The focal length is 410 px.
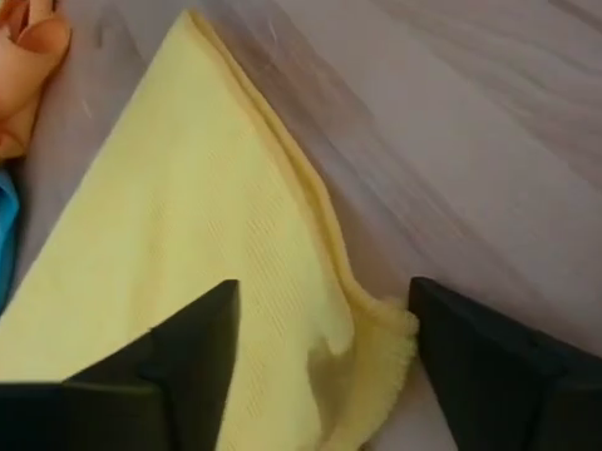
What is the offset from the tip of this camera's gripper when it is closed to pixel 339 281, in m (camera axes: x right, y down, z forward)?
(0.004, -0.004, 0.007)

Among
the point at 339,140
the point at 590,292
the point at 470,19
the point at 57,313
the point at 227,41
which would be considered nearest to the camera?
the point at 590,292

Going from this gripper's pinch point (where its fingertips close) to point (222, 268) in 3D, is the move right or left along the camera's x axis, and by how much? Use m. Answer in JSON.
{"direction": "left", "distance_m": 0.036}

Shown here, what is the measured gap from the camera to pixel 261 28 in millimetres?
151

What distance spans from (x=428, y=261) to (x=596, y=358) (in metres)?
0.04

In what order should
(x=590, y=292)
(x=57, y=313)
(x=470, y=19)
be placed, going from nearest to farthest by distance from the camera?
(x=590, y=292), (x=470, y=19), (x=57, y=313)

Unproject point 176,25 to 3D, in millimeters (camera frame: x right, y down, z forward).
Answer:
(-55, -88, 178)

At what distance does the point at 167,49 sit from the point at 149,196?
6.6 centimetres

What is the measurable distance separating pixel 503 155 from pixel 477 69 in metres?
0.02

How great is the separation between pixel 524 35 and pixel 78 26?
0.27 metres

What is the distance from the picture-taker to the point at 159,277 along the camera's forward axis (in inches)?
6.59

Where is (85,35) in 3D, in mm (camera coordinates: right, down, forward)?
(-133, -118, 247)

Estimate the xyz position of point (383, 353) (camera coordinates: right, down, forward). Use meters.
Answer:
(0.021, 0.034, 0.106)

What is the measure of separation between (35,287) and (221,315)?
0.713 ft

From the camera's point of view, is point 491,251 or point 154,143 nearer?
point 491,251

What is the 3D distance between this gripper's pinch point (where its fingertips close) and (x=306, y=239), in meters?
0.02

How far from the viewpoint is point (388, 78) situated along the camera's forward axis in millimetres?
115

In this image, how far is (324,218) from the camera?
0.399ft

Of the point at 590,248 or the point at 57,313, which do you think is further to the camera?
the point at 57,313

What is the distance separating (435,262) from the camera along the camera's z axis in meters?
0.10

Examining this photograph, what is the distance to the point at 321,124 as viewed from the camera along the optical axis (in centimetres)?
12.8

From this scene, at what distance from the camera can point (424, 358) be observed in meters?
0.10

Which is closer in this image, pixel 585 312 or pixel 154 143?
pixel 585 312

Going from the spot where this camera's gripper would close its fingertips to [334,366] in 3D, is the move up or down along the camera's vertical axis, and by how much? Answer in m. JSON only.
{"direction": "down", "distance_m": 0.020}

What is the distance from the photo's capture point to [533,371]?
62 millimetres

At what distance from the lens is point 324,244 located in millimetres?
118

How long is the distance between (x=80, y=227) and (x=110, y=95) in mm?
73
